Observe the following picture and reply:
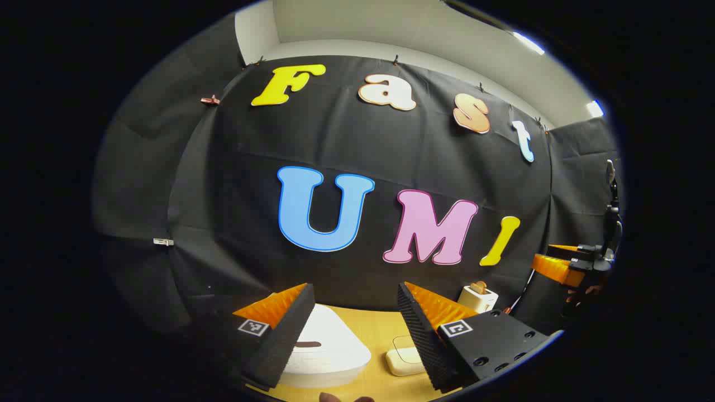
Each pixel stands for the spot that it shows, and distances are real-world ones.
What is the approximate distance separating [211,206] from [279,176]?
0.357m

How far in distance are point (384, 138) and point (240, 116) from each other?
62.4cm

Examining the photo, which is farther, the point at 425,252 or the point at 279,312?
the point at 425,252

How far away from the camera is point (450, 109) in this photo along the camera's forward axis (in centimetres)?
61.7

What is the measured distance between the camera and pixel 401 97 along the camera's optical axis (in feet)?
2.005

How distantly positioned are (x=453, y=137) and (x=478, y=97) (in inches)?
16.90

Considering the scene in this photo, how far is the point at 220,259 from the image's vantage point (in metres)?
0.583

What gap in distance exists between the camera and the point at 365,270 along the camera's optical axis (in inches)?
25.45

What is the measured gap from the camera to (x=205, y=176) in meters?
0.547

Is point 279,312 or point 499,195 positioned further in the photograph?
point 499,195

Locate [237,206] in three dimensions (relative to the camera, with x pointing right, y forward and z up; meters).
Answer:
(-0.465, 0.586, -0.008)

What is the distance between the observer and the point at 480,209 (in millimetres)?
610

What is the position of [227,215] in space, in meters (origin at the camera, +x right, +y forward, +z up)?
(-0.522, 0.584, -0.049)

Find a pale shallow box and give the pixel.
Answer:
(404,357)

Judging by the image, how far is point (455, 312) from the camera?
7.5 centimetres

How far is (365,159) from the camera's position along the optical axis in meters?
0.599

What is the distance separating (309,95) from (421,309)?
0.817 m
